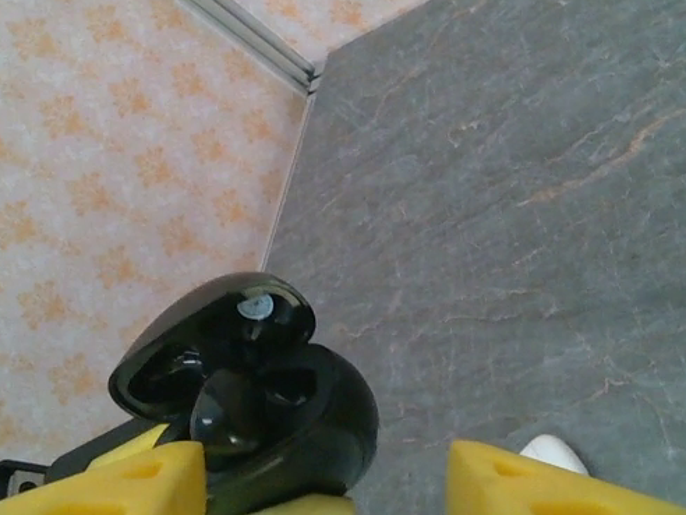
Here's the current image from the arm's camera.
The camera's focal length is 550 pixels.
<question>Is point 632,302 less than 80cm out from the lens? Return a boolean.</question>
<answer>true</answer>
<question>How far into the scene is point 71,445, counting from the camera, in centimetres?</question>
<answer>62.0cm</answer>
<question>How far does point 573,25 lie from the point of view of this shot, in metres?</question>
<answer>0.502m</answer>
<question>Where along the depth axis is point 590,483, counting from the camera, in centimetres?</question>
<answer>7.4cm</answer>
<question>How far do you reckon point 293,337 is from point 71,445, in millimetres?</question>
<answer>620mm</answer>
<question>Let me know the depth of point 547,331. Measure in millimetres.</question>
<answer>404mm</answer>
